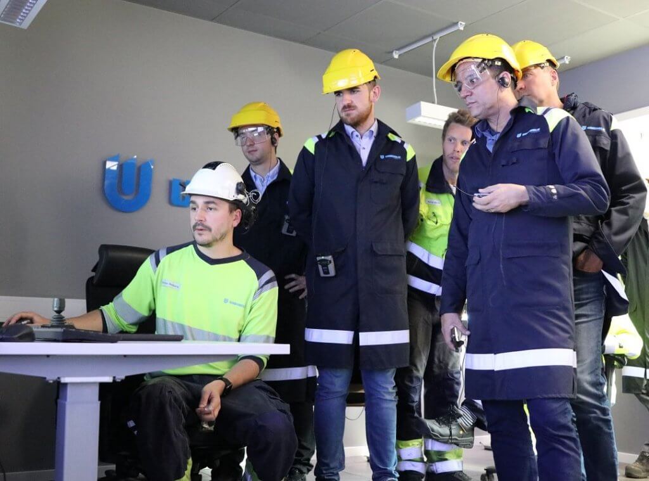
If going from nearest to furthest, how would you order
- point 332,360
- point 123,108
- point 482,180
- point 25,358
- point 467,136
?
point 25,358 < point 482,180 < point 332,360 < point 467,136 < point 123,108

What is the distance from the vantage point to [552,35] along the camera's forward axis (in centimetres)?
471

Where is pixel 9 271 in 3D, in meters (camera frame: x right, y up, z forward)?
(-1.60, -0.16, 3.65)

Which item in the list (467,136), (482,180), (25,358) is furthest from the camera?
(467,136)

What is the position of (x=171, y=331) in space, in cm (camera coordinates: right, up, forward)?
(-50, -30, 236)

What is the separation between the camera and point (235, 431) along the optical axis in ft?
6.93

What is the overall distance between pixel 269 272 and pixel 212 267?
0.20 meters

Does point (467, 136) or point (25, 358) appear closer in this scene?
point (25, 358)

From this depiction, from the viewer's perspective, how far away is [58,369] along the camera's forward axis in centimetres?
151

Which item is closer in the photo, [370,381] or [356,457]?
[370,381]

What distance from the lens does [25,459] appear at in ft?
11.9

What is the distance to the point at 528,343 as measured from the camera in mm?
2059

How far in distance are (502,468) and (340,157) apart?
1.40 m

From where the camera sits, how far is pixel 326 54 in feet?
16.2

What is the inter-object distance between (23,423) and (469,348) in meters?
2.51

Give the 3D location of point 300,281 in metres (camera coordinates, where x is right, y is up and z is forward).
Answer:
(-0.11, -0.19, 3.25)

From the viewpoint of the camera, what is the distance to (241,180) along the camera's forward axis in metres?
2.60

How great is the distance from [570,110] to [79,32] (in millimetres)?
2671

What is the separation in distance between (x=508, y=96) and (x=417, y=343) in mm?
1232

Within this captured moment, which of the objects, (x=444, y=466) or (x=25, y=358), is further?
(x=444, y=466)

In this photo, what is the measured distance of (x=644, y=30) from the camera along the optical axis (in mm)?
4633

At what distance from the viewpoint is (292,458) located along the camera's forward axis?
2123 millimetres

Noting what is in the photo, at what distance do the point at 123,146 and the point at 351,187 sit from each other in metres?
1.70
